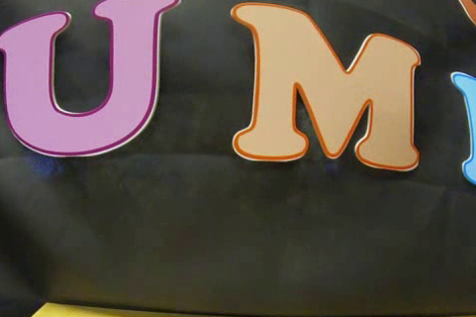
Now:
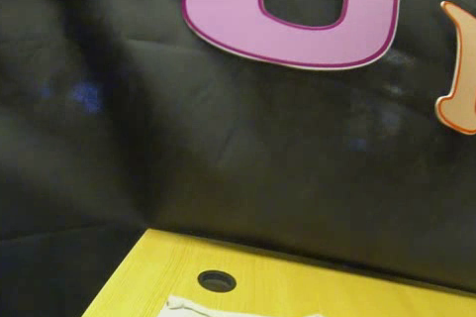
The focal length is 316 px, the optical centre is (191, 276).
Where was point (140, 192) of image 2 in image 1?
[25, 277]
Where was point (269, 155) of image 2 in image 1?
[99, 234]
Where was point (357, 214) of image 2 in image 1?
[196, 269]
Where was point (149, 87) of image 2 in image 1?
[3, 196]
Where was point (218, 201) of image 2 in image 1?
[78, 277]
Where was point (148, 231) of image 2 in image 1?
[45, 305]
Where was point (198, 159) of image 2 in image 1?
[52, 247]
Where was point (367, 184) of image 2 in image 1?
[193, 241]
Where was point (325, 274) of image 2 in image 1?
out of view
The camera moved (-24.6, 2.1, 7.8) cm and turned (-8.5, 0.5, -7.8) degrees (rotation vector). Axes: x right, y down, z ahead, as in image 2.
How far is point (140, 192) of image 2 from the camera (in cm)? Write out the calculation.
Match in image 1: (25, 277)
Lens distortion: too large to triangulate
Depth ≈ 47.9 cm
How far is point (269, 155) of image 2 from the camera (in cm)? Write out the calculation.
Match in image 1: (99, 234)
Lens distortion: too large to triangulate
Depth ≈ 39.9 cm
